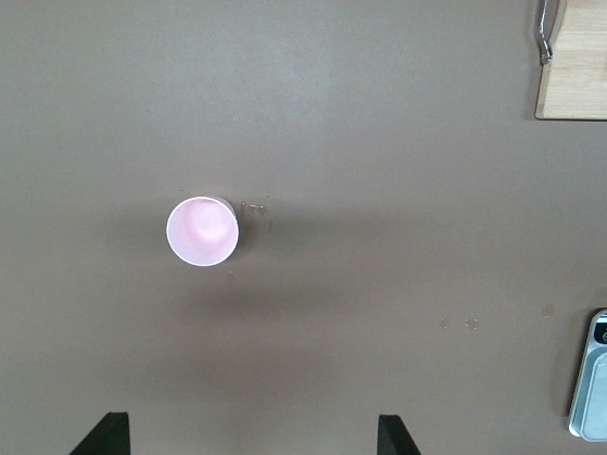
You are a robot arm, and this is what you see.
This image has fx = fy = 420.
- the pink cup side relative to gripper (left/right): left
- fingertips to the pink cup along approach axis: 36.6 cm
